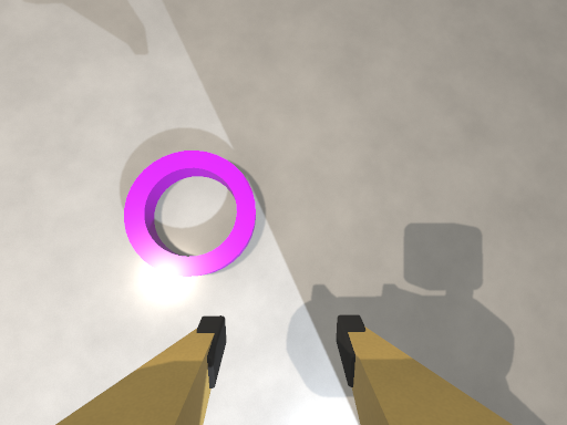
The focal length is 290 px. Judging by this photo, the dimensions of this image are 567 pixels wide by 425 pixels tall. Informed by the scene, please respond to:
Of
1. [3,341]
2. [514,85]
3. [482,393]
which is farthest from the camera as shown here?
[514,85]

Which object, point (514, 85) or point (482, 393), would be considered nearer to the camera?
point (482, 393)

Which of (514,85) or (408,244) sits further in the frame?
(514,85)

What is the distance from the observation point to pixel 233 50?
1.000 ft

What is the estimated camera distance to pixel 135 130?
280 mm

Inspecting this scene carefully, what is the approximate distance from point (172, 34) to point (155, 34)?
0.054ft

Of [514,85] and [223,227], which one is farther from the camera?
[514,85]

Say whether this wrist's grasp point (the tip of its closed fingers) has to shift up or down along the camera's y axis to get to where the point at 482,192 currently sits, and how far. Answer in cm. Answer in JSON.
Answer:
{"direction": "up", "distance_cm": 6.5}

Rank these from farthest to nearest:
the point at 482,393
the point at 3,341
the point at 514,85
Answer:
the point at 514,85
the point at 482,393
the point at 3,341

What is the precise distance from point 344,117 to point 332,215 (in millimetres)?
103

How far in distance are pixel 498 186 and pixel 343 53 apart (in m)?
0.21

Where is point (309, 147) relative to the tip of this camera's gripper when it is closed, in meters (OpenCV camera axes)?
(0.027, -0.108, 0.183)

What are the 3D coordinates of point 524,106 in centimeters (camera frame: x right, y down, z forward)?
(26.6, -11.7, 32.4)

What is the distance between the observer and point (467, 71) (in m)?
0.33

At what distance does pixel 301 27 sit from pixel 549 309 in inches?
14.97

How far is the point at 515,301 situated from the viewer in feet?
0.93

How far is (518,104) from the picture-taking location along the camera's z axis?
12.75 inches

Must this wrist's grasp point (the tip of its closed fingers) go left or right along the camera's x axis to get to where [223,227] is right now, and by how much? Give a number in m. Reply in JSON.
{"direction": "left", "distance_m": 0.055}

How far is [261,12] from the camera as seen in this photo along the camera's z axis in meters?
0.32

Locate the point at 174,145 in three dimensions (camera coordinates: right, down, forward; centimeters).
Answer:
(-10.4, -6.4, 28.0)

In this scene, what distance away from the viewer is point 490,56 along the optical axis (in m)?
0.33

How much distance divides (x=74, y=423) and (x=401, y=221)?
0.912ft

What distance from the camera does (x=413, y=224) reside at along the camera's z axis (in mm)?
287

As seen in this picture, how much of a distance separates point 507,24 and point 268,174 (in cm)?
33.7

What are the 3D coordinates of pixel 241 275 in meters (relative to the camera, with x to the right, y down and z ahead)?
(-0.037, 0.056, 0.264)

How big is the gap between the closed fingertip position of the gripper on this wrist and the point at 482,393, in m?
0.27

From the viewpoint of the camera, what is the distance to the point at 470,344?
27.1 centimetres
